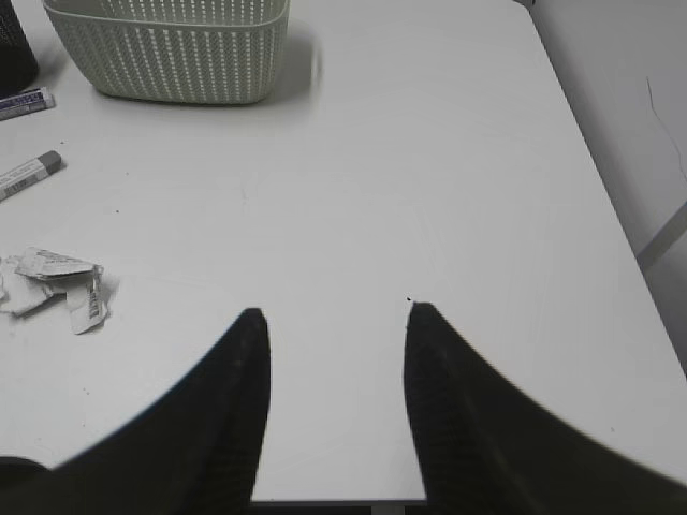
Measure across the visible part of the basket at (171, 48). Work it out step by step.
Real size ≈ 18.6 cm
Edge pixels: (68, 52), (282, 52)
Size in pixels = 282 − 68 = 214 px
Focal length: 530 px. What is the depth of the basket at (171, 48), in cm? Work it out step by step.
Depth = focal length × real size / size in pixels = 530 × 18.6 / 214 = 46.1 cm
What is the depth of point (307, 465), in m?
0.320
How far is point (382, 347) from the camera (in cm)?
37.0
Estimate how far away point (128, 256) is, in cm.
40.1
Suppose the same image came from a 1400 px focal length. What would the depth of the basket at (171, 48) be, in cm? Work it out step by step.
Depth = focal length × real size / size in pixels = 1400 × 18.6 / 214 = 121.7 cm
